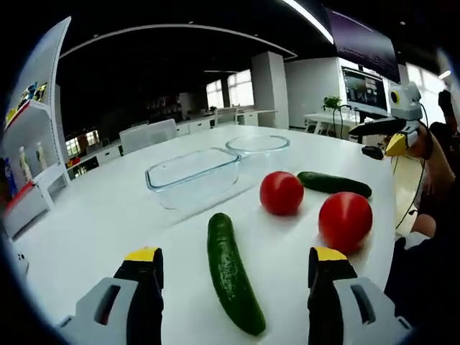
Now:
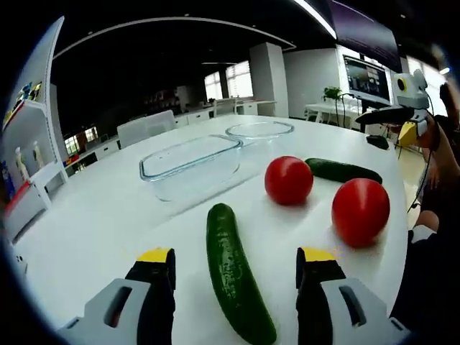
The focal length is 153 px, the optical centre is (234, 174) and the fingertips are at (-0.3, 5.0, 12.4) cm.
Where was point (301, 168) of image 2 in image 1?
[293, 182]
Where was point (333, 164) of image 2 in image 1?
[324, 178]
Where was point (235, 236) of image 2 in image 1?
[232, 241]
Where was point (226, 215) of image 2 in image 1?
[225, 223]
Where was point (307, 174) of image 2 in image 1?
[298, 187]
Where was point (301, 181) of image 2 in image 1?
[292, 194]
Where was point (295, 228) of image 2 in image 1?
[286, 235]
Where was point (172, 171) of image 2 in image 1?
[177, 183]
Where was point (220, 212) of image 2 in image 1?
[219, 220]
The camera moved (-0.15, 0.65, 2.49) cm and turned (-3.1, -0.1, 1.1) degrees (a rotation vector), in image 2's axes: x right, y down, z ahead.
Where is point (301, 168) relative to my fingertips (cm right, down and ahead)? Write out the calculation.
In image 1: (293, 182)
Lens distortion: small
With the camera's turn undone = (293, 182) rotated by (3.1, 0.1, -1.1) degrees = (293, 173)
Shift in x = 293 - 301 = -8 px, too small to triangulate
Estimated depth ≈ 17.8 cm
Right of the camera ≈ 8.3 cm
Down from the camera ≈ -0.8 cm
Offset = (right, down, depth) - fingertips = (8.3, -0.8, 17.8) - (-0.3, 5.0, 12.4) = (8.6, -5.8, 5.4) cm
Is that point where the fingertips would close? no
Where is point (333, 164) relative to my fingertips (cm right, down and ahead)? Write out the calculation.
In image 1: (324, 178)
Lens distortion: too large to triangulate
Estimated depth ≈ 22.4 cm
Right of the camera ≈ 17.2 cm
Down from the camera ≈ -1.7 cm
Offset = (right, down, depth) - fingertips = (17.2, -1.7, 22.4) - (-0.3, 5.0, 12.4) = (17.5, -6.7, 10.0) cm
Is that point where the fingertips would close? no
